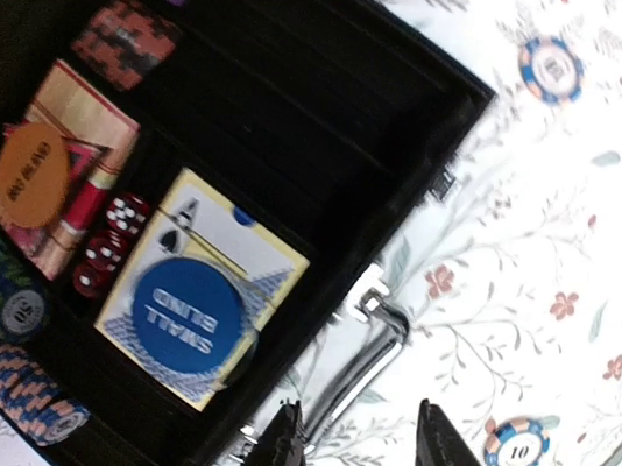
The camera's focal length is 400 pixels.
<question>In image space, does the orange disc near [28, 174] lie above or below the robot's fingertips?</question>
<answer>Above</answer>
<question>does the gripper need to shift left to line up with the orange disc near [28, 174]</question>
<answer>Yes</answer>
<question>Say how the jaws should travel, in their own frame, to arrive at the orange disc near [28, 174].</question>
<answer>Left 5.9 inches, up 1.9 inches, forward 2.7 inches</answer>
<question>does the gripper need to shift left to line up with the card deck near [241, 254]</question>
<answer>Yes</answer>
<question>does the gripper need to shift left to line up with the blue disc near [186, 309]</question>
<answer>Yes</answer>
